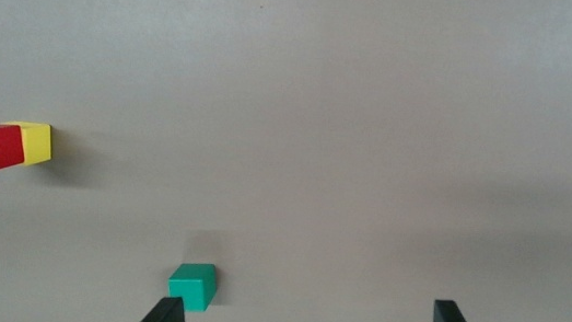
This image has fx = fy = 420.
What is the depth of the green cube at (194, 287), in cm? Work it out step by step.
Physical size: about 6.5 cm
Endpoints: (168, 287), (216, 287)
Size in the image = 216 - 168 = 48 px
Depth = focal length * physical size / size in the image = 420 * 6.5 / 48 = 56.9 cm
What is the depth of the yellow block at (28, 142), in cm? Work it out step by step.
Physical size: about 5.5 cm
Endpoints: (28, 123), (28, 164)
Size in the image = 164 - 123 = 41 px
Depth = focal length * physical size / size in the image = 420 * 5.5 / 41 = 56.3 cm
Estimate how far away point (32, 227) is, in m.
0.619
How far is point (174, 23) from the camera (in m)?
0.558
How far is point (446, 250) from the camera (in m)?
0.612
